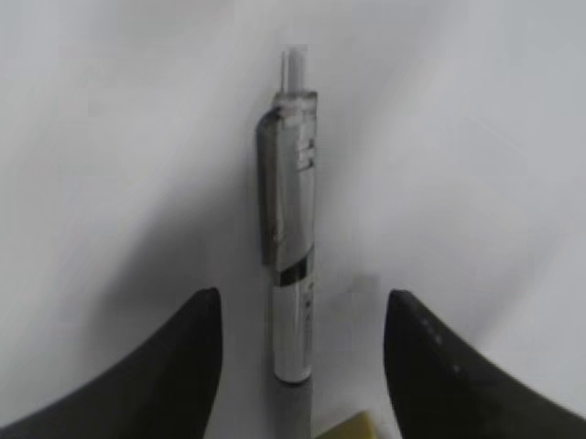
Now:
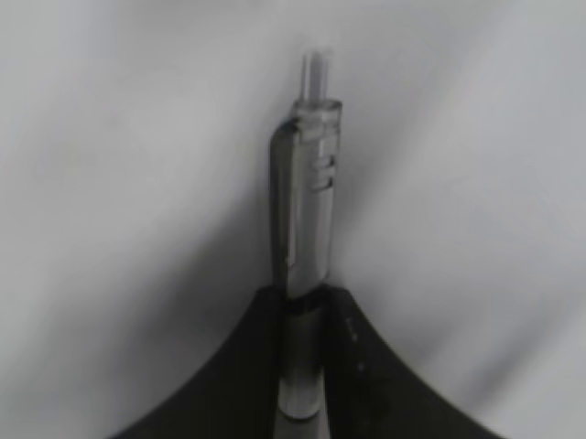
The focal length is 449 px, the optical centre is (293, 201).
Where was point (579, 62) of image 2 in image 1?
[512, 64]
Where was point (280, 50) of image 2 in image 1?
[258, 49]
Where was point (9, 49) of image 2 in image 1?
[18, 44]
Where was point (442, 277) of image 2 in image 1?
[402, 252]
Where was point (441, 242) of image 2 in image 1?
[400, 221]
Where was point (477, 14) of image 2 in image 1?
[425, 21]
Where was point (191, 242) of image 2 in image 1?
[179, 220]
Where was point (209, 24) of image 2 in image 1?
[196, 25]
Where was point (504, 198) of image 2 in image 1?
[453, 182]
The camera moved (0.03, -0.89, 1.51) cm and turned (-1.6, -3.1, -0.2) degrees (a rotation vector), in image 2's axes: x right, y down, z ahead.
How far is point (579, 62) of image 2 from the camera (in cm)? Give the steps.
In image 1: (512, 64)
Lens distortion: small
Without the rotation = (512, 64) rotated by (1.6, 3.1, 0.2) degrees = (546, 47)
Disparity in x = 546 - 579 = -33 px
Pixels from centre = 546 - 293 = 253 px
Depth = (focal length × move right - pixels from centre × move ahead) / disparity = (449 × 0.03 - 253 × 1.51) / (-33) = (13.47 - 382.03) / (-33) = -368.56 / (-33) = 11.2 cm
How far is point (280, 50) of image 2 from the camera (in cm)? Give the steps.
In image 1: (258, 49)
Lens distortion: small
Without the rotation = (258, 49) rotated by (1.6, 3.1, 0.2) degrees = (283, 35)
Disparity in y = 35 - 50 = -15 px
Pixels from centre = 35 - 201 = -166 px
Depth = (focal length × move down - pixels from centre × move ahead) / disparity = (449 × (-0.89) - (-166) × 1.51) / (-15) = (-399.61 - (-250.66)) / (-15) = -148.95 / (-15) = 9.9 cm
